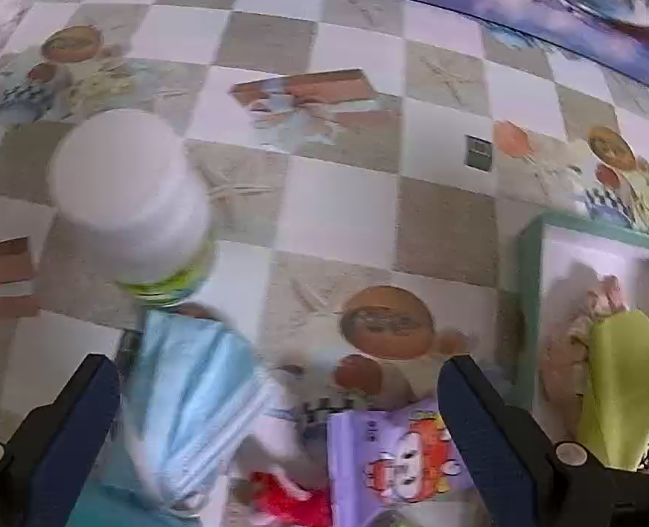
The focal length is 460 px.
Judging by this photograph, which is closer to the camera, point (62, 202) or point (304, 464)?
point (62, 202)

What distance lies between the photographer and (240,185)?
0.843 ft

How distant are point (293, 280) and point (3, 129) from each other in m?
0.226

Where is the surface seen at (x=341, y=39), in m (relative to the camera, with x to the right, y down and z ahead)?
(0.016, -0.163, 0.306)

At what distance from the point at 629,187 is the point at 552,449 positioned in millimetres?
310

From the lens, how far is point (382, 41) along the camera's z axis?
1.017 ft

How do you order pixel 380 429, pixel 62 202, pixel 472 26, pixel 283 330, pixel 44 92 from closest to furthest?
pixel 62 202
pixel 380 429
pixel 283 330
pixel 44 92
pixel 472 26

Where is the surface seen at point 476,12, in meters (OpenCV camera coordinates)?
(0.134, -0.208, 0.330)

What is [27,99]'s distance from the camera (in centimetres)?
25.8

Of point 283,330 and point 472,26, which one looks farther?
point 472,26

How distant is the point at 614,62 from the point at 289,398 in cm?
40.6

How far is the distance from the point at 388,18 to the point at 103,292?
0.285m

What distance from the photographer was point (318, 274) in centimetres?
24.6

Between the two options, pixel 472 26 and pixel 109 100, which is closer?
pixel 109 100

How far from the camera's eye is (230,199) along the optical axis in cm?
25.3

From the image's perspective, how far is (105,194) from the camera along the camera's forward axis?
138 mm

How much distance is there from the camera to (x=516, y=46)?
332 mm

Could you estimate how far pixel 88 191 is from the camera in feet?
0.449

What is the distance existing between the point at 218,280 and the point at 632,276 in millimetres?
276

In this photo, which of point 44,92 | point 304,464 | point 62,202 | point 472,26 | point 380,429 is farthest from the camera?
point 472,26

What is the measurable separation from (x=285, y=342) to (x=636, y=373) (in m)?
0.199

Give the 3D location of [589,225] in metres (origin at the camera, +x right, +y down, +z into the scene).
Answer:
(0.166, -0.021, 0.249)

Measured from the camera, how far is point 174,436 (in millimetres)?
185
